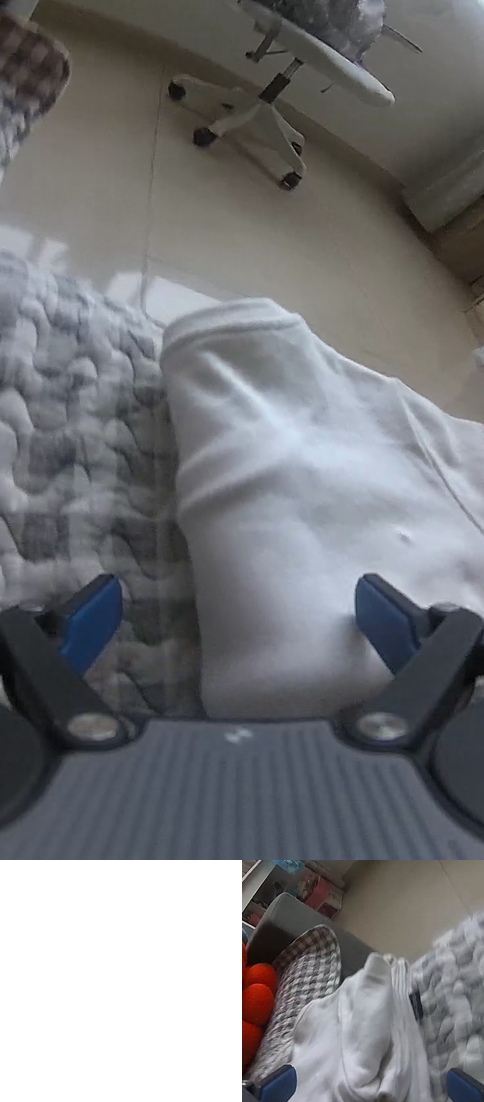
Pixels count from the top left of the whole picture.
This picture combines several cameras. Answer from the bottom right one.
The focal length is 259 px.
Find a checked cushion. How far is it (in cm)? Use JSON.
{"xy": [313, 965], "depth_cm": 68.1}
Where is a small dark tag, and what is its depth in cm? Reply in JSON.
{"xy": [416, 1002], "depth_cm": 21.6}
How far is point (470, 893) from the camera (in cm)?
86.4
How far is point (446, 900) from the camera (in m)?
0.962
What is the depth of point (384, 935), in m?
1.238
